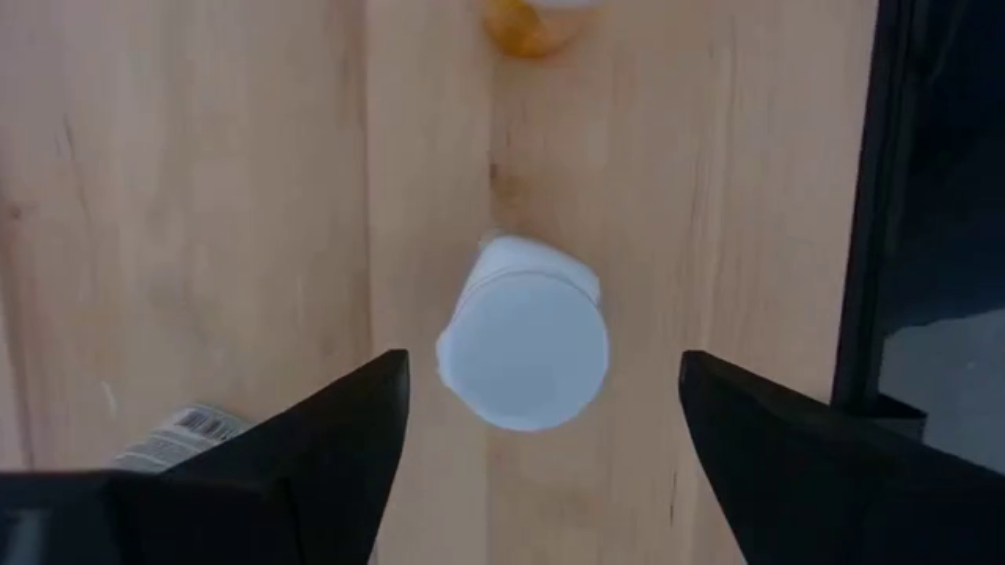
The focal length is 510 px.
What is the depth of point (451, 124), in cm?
19.9
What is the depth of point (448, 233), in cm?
20.5
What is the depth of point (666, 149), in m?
0.209
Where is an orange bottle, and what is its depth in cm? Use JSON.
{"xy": [531, 25], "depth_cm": 18.4}
